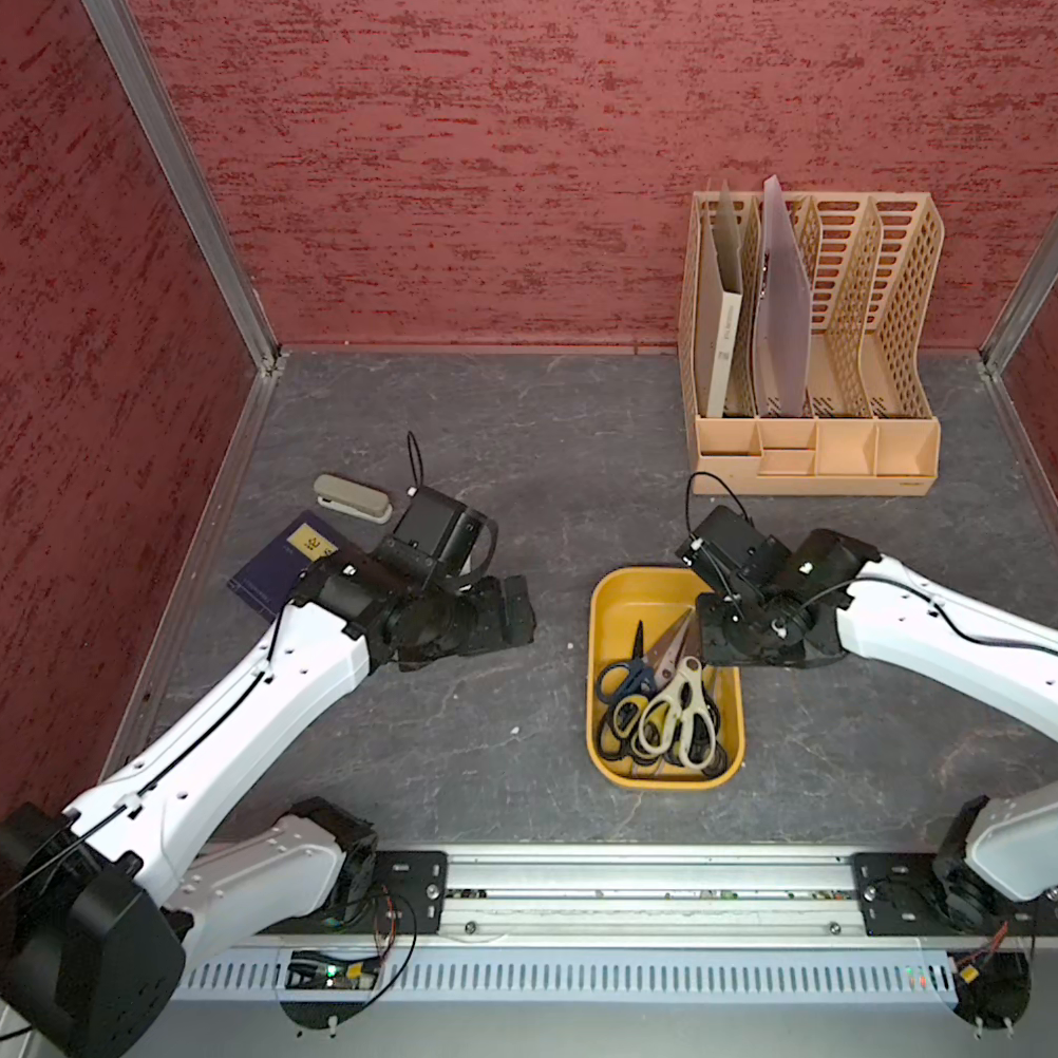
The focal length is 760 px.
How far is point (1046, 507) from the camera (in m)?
1.110
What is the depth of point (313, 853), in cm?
61.5
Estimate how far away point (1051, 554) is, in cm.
101.7
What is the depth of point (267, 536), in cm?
101.0
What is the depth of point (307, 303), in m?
1.204
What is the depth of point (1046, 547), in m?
1.022
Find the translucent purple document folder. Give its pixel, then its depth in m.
(783, 374), 1.191 m
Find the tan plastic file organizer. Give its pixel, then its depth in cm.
(814, 325), 123.7 cm
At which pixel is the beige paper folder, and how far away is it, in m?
(720, 285), 0.877 m
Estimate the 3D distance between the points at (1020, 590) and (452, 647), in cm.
73.2
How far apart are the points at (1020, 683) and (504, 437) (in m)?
0.779
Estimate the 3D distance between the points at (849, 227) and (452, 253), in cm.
57.4
